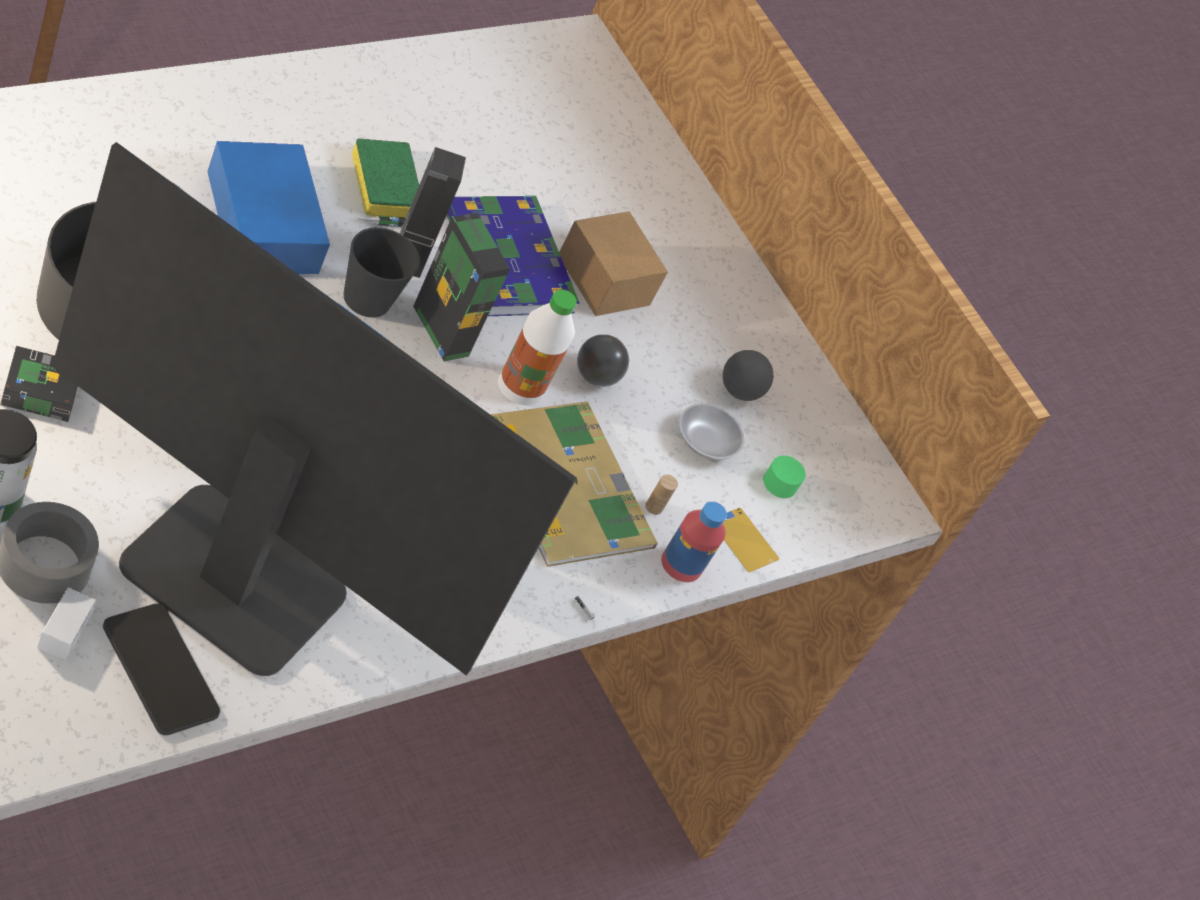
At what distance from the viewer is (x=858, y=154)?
3.14 meters

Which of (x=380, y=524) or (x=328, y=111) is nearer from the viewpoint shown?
(x=380, y=524)

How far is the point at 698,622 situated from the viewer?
11.955 ft

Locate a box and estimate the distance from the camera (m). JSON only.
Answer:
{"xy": [433, 202], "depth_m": 2.992}

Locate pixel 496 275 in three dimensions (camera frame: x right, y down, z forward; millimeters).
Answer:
(-125, -210, 2915)

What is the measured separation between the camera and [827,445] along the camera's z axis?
3.16 m

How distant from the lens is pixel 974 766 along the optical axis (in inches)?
160.40

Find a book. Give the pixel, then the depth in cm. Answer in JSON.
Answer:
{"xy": [597, 490], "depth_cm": 296.3}

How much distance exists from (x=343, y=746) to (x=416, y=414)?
1388 mm

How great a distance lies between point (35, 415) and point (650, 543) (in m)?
0.74

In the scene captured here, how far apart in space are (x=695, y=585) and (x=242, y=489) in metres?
0.64

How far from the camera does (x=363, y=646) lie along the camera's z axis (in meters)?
2.72

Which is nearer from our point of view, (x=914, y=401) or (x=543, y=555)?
(x=543, y=555)

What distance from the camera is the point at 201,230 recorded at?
239.9 centimetres

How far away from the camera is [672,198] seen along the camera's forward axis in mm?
3353

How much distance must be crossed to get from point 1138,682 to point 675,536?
5.543 ft

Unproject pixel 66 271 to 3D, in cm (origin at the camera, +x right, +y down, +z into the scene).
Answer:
(-63.9, -21.4, 289.8)

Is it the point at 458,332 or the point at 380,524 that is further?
the point at 458,332

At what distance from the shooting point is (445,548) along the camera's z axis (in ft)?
8.15
